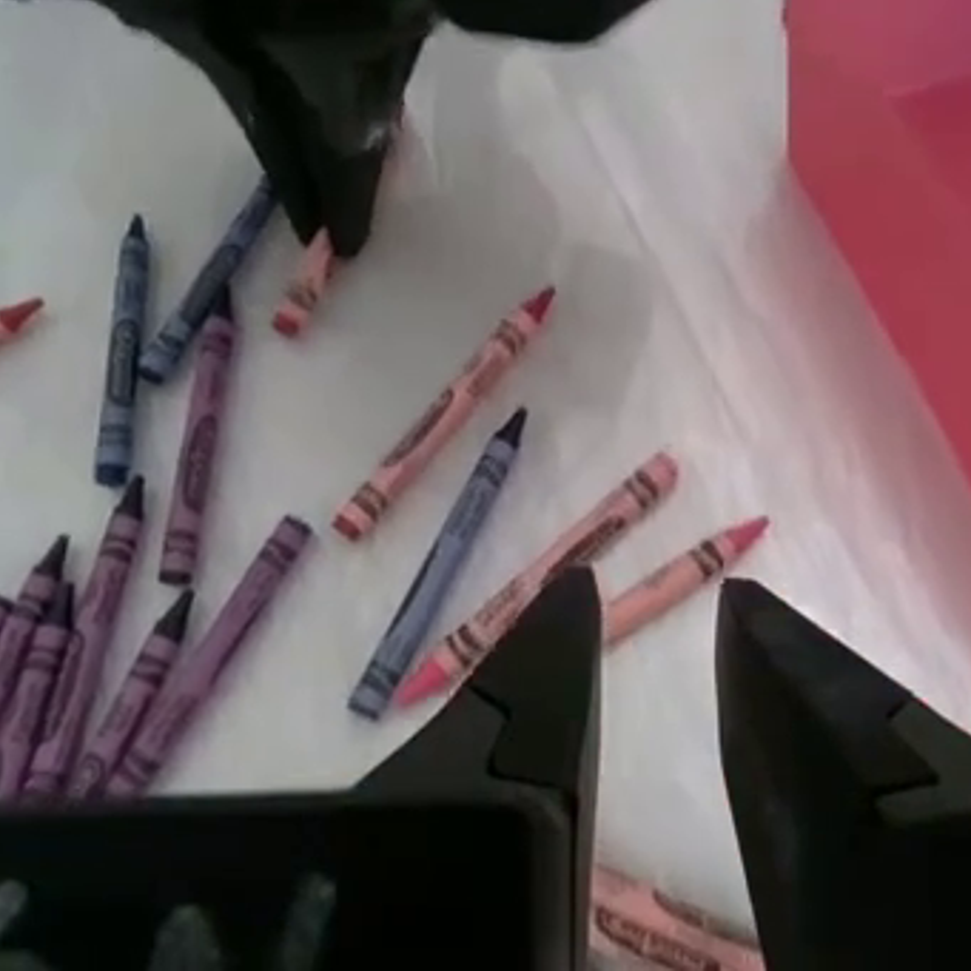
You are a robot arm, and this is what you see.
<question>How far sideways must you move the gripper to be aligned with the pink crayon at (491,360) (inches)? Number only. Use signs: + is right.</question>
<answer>-1.4</answer>
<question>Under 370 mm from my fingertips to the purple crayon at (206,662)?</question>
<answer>Yes.</answer>
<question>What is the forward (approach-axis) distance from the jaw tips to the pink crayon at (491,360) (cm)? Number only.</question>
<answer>16.3</answer>
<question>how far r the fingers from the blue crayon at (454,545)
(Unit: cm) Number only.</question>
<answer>14.3</answer>
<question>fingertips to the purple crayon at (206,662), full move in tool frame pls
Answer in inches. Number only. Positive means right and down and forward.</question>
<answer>-4.1, 2.9, 4.1</answer>
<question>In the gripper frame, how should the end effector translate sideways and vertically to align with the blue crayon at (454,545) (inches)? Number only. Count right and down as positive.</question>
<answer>-1.7, 2.0</answer>
